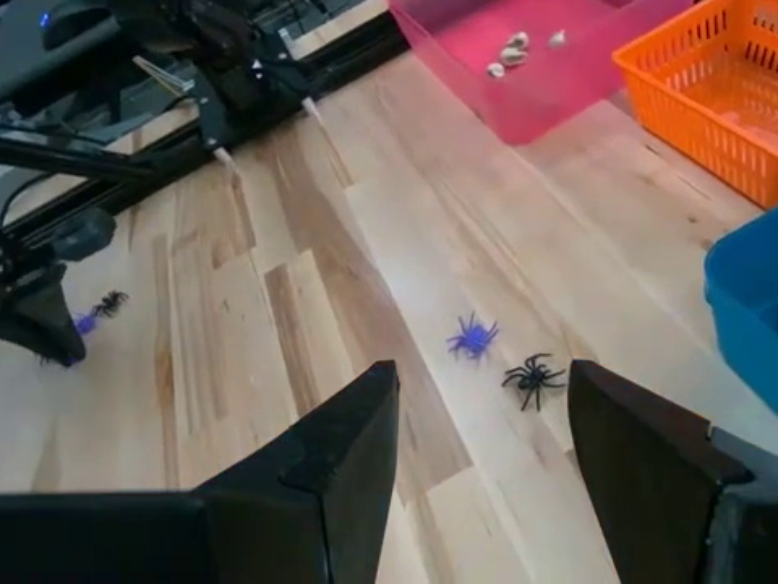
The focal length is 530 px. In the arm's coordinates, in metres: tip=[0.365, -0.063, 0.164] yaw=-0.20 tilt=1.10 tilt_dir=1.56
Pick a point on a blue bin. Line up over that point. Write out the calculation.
Blue bin: pixel (772, 260)
Where the gripper would land: (595, 571)
Offset right in the image ≈ 0.111 m
Offset up in the image ≈ 0.117 m
Image right, in the arm's axes = (cos(yaw), sin(yaw)) = (cos(-0.20), sin(-0.20)) = (0.980, -0.199)
Image up, in the arm's axes = (-sin(yaw), cos(yaw)) = (0.199, 0.980)
Move = offset right × image right + offset up × image up = 0.111 × (0.980, -0.199) + 0.117 × (0.199, 0.980) = (0.132, 0.093) m
New position = tip + move = (0.365, -0.063) + (0.132, 0.093) = (0.497, 0.030) m
Distance to move = √(0.132² + 0.093²) = 0.161 m
Lined up before moving (within 0.02 m)? 0.161 ≥ 0.02, so no
